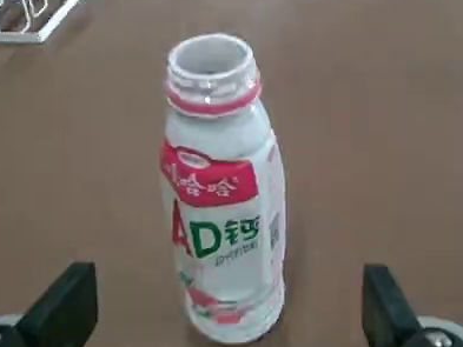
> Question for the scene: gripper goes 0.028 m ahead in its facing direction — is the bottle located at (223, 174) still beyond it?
yes
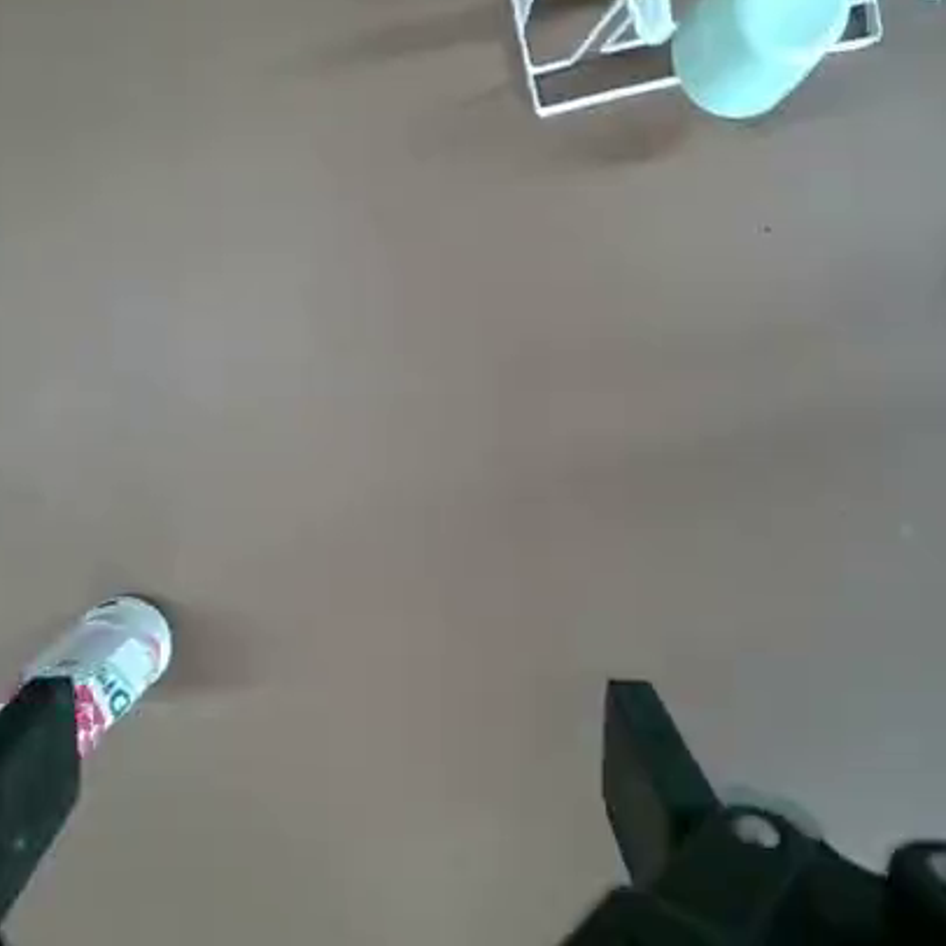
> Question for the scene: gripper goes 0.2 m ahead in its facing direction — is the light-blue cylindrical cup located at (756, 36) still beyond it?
yes
